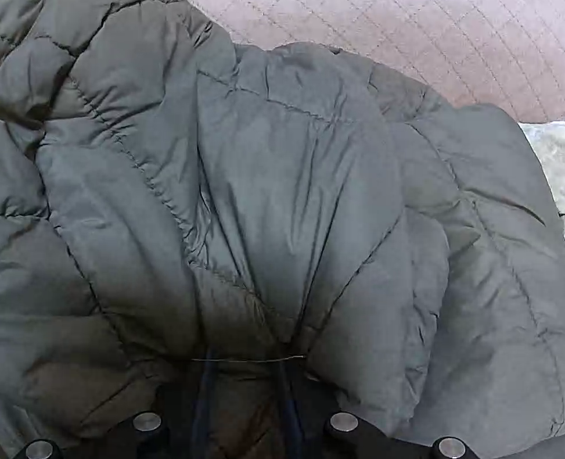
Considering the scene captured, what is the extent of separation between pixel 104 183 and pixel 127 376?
0.060 m

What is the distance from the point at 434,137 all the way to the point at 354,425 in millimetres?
150

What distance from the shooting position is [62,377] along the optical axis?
77mm

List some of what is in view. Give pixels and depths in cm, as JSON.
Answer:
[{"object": "pink quilted cushion", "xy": [392, 6], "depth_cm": 30.0}, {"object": "grey quilted jacket", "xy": [188, 185], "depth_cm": 11.2}]

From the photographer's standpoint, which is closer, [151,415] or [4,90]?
[151,415]

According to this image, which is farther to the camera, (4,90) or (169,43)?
(169,43)

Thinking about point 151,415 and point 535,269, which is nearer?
point 151,415

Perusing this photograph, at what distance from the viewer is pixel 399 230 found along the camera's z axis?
10.5 cm

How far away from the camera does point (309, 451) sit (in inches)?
2.59

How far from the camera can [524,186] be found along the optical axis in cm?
14.8

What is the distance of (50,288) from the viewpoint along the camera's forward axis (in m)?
0.084

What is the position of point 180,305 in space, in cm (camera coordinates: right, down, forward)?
(-3.0, 2.2, 10.1)

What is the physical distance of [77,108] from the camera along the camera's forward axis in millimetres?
109

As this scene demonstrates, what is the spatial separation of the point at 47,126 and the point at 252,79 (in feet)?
0.261

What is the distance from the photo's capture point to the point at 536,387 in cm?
9.8

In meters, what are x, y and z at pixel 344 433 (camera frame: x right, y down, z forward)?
(0.015, 0.044, 0.068)

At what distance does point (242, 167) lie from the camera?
11.2 centimetres
